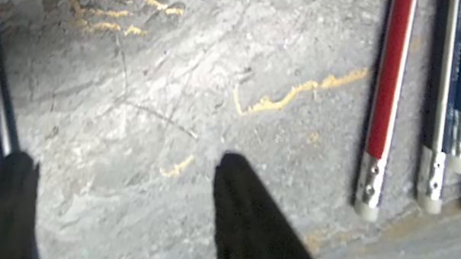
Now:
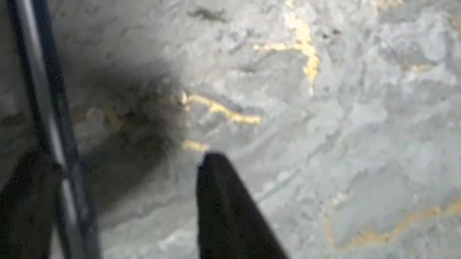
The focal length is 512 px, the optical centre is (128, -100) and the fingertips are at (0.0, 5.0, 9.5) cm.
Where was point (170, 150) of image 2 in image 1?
[119, 33]
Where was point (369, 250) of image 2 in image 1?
[266, 115]
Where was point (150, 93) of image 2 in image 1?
out of view
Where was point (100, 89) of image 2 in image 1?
out of view
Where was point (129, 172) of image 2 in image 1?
[89, 49]
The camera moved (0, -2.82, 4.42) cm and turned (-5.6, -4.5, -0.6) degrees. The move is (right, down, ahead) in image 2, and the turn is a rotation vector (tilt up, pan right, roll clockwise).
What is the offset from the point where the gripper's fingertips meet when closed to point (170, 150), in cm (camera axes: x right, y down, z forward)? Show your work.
In image 1: (119, 33)
Lens distortion: small
With the camera's turn undone = (119, 33) rotated by (5.6, 4.5, 0.6) degrees = (158, -19)
Parallax in y = -19 - 150 = -169 px
Pixels from centre = -19 - (-100) = 81 px
Depth = (focal length · move down - pixels from centre · move ahead) / parallax = (512 · (-2.82) - 81 · 4.42) / (-169) = (-1443.84 - 358.02) / (-169) = -1801.86 / (-169) = 10.7 cm
Right of the camera ≈ 0.9 cm
Down from the camera ≈ 4.9 cm
Offset = (right, down, depth) - fingertips = (0.9, 4.9, 10.7) - (0.0, 5.0, 9.5) = (0.9, -0.1, 1.2) cm
Between the fingers? maybe
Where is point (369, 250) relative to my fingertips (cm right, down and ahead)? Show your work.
In image 1: (266, 115)
Lens distortion: small
With the camera's turn undone = (266, 115) rotated by (5.6, 4.5, 0.6) degrees = (302, 64)
Parallax in y = 64 - 250 = -186 px
Pixels from centre = 64 - (-100) = 164 px
Depth = (focal length · move down - pixels from centre · move ahead) / parallax = (512 · (-2.82) - 164 · 4.42) / (-186) = (-1443.84 - 724.88) / (-186) = -2168.72 / (-186) = 11.7 cm
Right of the camera ≈ 5.5 cm
Down from the camera ≈ 7.6 cm
Offset = (right, down, depth) - fingertips = (5.5, 7.6, 11.7) - (0.0, 5.0, 9.5) = (5.5, 2.6, 2.2) cm
Between the fingers? no
